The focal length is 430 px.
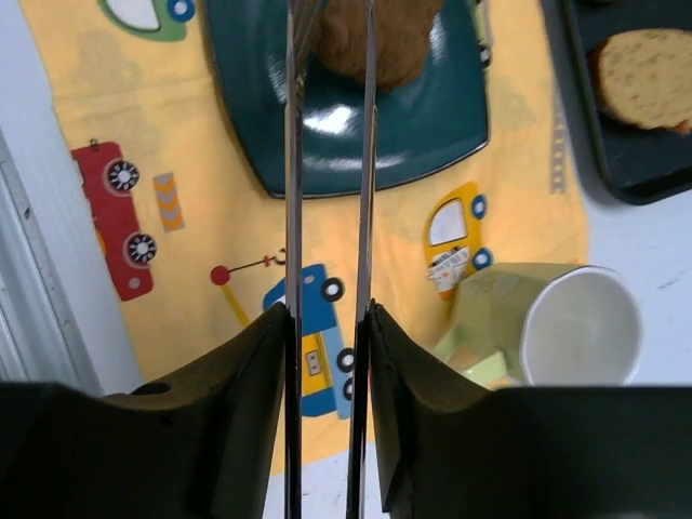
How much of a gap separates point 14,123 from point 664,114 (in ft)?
1.553

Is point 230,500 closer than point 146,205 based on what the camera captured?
Yes

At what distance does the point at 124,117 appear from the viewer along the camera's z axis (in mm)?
277

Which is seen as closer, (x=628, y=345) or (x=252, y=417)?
(x=252, y=417)

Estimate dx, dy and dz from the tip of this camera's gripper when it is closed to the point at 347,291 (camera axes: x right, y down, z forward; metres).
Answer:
(0.007, 0.002, 0.167)

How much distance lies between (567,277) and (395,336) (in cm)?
16.2

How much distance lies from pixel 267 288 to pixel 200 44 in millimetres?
172

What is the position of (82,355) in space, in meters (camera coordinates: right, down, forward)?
(-0.178, 0.060, 0.283)

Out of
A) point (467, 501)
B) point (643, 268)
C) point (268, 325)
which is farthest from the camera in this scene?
point (643, 268)

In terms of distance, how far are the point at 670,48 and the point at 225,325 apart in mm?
409

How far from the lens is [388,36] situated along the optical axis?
251 mm

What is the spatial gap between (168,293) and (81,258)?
59mm

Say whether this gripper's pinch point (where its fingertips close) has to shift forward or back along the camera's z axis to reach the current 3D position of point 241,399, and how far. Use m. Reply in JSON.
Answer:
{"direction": "back", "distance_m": 0.070}

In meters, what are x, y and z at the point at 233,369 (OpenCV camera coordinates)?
(-0.023, 0.021, 0.088)

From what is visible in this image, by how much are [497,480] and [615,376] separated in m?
0.259

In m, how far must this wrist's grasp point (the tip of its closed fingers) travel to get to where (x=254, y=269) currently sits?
0.162

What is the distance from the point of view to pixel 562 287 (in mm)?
239

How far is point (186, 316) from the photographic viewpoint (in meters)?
0.293

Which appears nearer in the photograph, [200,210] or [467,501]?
[467,501]

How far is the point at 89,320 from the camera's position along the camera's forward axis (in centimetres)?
28.2

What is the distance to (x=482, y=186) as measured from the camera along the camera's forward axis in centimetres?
33.0

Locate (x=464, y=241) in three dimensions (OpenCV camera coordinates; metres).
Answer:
(0.092, -0.019, 0.329)

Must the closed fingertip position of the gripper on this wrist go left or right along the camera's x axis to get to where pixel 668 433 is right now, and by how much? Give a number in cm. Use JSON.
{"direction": "right", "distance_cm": 3.1}

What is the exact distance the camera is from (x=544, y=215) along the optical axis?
1.138 feet

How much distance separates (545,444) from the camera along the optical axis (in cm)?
3.2

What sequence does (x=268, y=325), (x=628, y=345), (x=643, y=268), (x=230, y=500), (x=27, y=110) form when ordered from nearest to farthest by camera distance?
(x=230, y=500), (x=268, y=325), (x=628, y=345), (x=27, y=110), (x=643, y=268)

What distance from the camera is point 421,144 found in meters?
0.304
